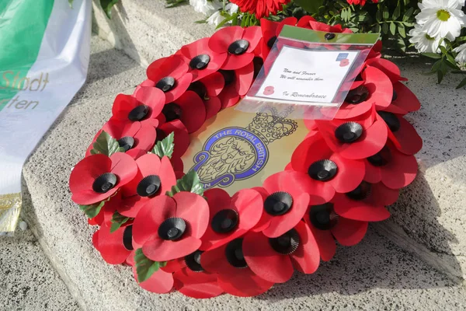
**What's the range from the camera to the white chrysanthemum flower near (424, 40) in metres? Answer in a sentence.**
As far as I can tell, the white chrysanthemum flower near (424, 40) is 1.163 m from the camera.

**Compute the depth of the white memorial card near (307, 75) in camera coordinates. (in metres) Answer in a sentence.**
The white memorial card near (307, 75) lies at roughly 1.076 m from the camera.

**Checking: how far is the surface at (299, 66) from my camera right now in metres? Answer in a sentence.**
The distance between the lens and the surface at (299, 66) is 1.090 m.

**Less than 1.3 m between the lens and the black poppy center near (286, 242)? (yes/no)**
yes

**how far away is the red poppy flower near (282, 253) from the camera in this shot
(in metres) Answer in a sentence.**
From where the picture was taken, the red poppy flower near (282, 253) is about 0.909 m away.

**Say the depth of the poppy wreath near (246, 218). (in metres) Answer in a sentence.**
Measured from the camera, the poppy wreath near (246, 218) is 0.896 m away.

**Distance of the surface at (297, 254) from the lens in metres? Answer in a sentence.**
In camera coordinates, the surface at (297, 254) has a depth of 0.915 m.

